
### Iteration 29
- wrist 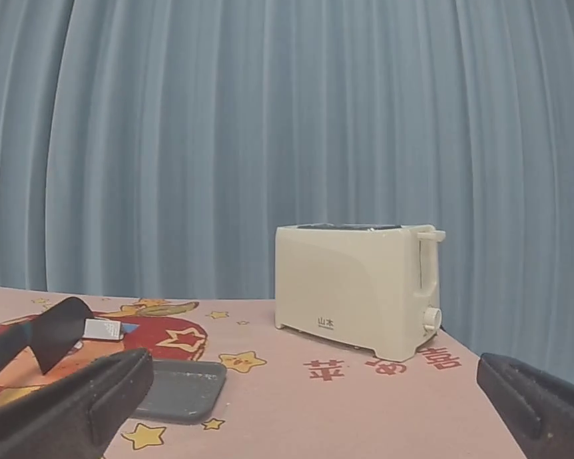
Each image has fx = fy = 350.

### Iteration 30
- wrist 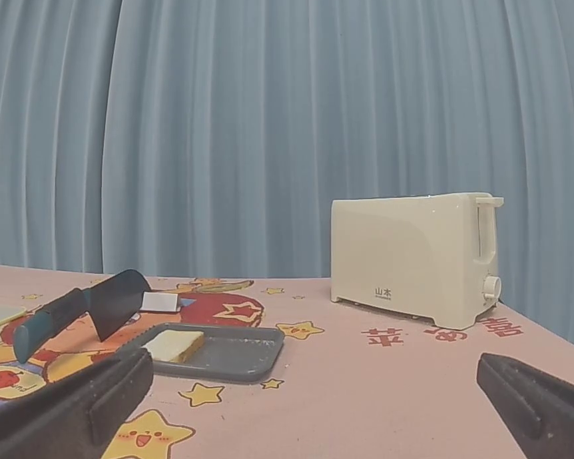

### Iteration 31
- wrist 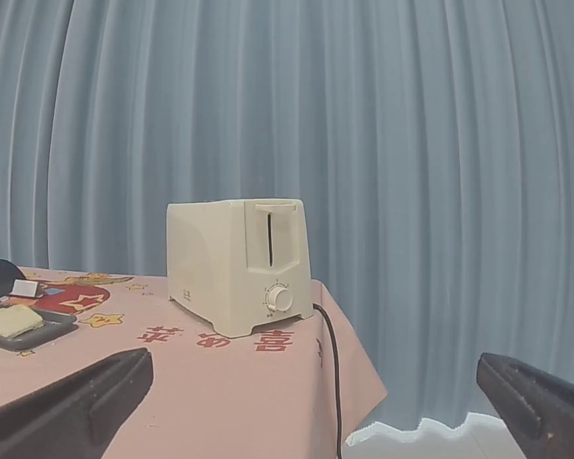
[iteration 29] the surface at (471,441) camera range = 23.5cm
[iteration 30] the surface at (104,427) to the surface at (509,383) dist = 11.0cm
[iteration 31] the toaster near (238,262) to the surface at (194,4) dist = 126.3cm
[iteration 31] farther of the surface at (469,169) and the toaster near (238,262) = The surface at (469,169)
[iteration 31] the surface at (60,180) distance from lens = 128.5cm
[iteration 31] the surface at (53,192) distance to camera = 127.6cm
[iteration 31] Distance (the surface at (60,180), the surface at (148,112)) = 47.5cm
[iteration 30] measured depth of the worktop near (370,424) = 22.4cm
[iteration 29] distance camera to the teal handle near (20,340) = 31.0cm
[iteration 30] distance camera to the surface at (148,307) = 49.3cm
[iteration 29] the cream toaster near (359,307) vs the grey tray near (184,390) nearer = The grey tray
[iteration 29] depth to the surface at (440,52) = 120.4cm
